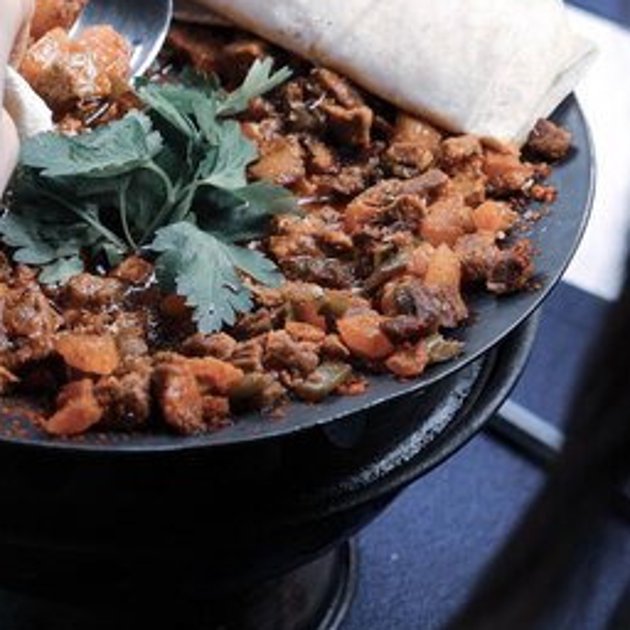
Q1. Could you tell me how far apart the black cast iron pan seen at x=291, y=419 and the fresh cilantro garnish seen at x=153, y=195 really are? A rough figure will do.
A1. 10 centimeters.

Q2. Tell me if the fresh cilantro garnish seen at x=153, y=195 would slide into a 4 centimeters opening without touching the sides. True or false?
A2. False.

